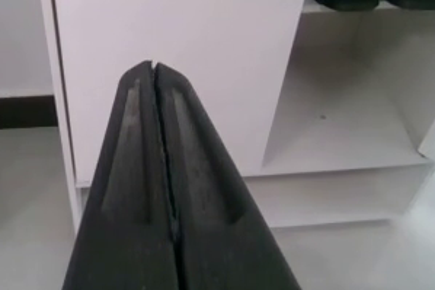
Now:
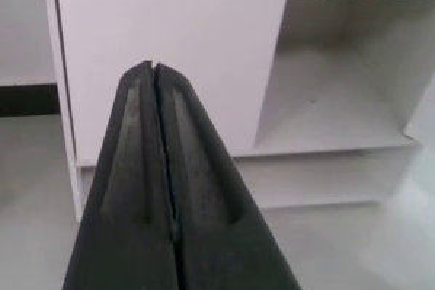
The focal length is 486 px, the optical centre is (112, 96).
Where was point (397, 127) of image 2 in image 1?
[412, 145]
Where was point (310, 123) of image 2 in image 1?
[320, 140]
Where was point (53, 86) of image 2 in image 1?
[50, 98]
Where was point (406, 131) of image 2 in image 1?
[421, 150]
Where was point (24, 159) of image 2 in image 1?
[21, 175]
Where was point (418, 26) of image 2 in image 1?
[434, 41]
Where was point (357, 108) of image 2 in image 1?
[368, 124]
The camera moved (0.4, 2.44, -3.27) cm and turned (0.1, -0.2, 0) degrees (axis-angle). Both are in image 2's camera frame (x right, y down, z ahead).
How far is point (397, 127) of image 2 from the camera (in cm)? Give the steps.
Match in image 1: (412, 145)
Lens distortion: small
Corrected for the turn = (412, 145) rotated by (-0.1, 0.2, 0) degrees = (414, 146)
Shift in y = 146 − 127 = 19 px
Pixels from centre = 146 − 96 = 50 px
Depth = (focal length × move down − pixels from centre × move ahead) ÷ shift = (486 × 2.44 − 50 × (-3.27)) ÷ 19 = (1185.84 − (-163.5)) ÷ 19 = 1349.34 ÷ 19 = 71.0 cm
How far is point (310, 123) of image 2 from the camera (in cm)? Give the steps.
Match in image 1: (320, 140)
Lens distortion: small
Corrected for the turn = (320, 140) rotated by (-0.1, 0.2, 0) degrees = (322, 141)
Shift in y = 141 − 123 = 18 px
Pixels from centre = 141 − 96 = 45 px
Depth = (focal length × move down − pixels from centre × move ahead) ÷ shift = (486 × 2.44 − 45 × (-3.27)) ÷ 18 = (1185.84 − (-147.15)) ÷ 18 = 1332.99 ÷ 18 = 74.1 cm
